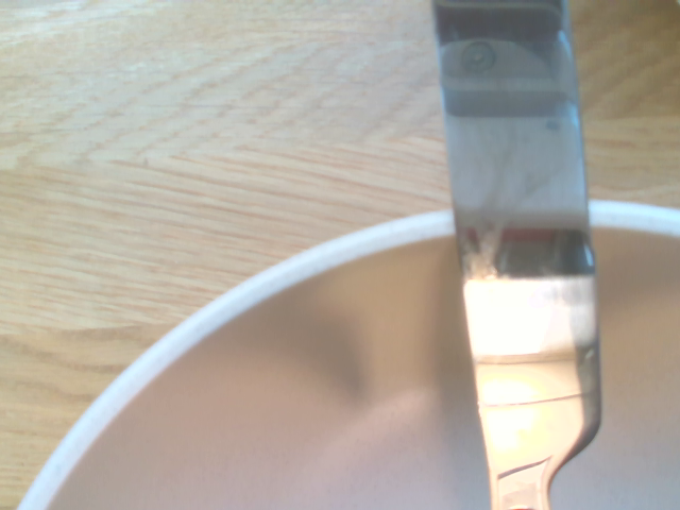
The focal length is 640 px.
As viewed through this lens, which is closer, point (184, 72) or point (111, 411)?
point (111, 411)

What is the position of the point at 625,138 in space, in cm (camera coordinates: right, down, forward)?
(8.2, -3.2, 18.8)

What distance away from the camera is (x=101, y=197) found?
0.636 ft

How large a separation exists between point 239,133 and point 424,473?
11.0cm

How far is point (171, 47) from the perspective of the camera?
0.642 feet

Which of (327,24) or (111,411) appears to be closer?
(111,411)

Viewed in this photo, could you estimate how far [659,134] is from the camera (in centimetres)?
18.7

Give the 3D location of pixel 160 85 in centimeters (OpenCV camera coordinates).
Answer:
(-5.4, -4.9, 19.5)

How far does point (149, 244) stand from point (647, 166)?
147 millimetres

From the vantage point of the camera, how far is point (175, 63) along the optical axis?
19.5 cm

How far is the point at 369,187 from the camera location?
190mm

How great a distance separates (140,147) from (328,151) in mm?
56

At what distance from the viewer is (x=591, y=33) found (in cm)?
19.0

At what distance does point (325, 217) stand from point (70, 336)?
0.08 metres

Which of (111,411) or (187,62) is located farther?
(187,62)

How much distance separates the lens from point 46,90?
0.645 ft

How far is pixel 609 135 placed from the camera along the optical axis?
18.8cm

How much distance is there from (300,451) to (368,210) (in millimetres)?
70

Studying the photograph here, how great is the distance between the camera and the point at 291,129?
192 millimetres

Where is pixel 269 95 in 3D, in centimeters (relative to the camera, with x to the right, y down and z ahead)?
(-2.2, -4.6, 19.3)

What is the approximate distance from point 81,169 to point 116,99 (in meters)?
0.02
